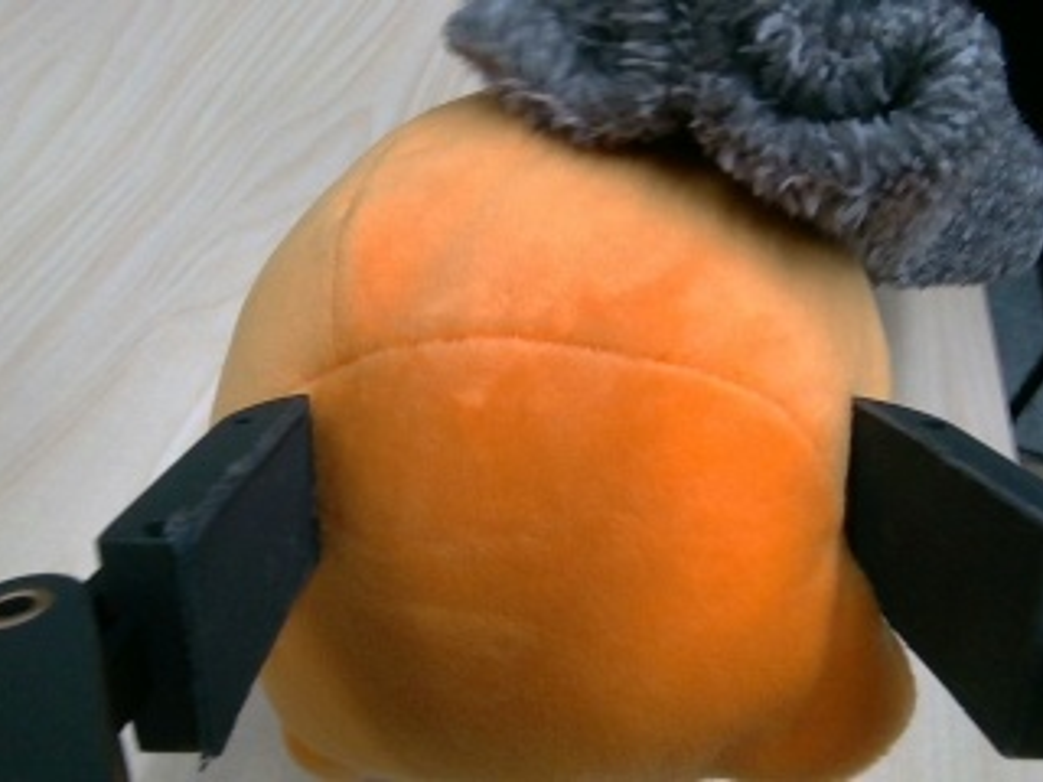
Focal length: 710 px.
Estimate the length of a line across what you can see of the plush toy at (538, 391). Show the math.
Physical size ~ 9.6 cm
Endpoints: (220, 391), (888, 391)
Size in pixels = 888 - 220 = 668 px
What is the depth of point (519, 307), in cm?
7.9
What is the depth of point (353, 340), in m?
0.08
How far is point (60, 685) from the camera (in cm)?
5.0
